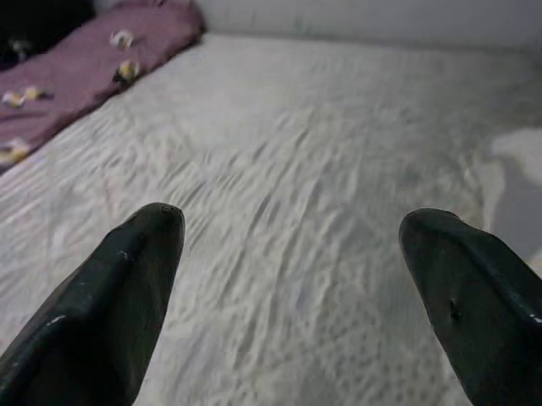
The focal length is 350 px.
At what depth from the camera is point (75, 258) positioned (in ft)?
1.737

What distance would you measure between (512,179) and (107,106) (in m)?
0.942

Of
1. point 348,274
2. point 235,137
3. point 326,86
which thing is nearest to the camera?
point 348,274

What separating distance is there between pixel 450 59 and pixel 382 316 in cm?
98.8

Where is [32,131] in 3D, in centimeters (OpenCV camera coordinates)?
(-56.6, -16.8, 80.6)

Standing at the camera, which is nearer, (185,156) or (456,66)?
(185,156)

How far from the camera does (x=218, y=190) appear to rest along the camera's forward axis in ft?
2.098

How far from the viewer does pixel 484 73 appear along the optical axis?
39.62 inches

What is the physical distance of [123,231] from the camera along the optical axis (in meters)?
0.079

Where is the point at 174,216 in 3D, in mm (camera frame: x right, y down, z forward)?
(-28, 4, 96)

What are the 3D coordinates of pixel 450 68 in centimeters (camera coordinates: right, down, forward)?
(53.6, -40.8, 104.5)

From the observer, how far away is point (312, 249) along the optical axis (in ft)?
1.733

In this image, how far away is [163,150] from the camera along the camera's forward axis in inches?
29.57

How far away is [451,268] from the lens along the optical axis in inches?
3.00

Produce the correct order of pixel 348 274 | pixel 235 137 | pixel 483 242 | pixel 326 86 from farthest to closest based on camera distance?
pixel 326 86 > pixel 235 137 > pixel 348 274 > pixel 483 242

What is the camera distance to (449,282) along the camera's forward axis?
7.7 centimetres

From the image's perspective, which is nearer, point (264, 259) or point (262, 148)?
point (264, 259)

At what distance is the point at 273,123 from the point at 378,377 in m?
0.596

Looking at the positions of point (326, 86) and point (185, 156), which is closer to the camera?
point (185, 156)

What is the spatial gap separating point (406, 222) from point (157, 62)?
1.235 m

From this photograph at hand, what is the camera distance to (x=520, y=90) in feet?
3.019

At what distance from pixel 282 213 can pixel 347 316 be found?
0.210 m

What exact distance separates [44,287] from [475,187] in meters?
0.725
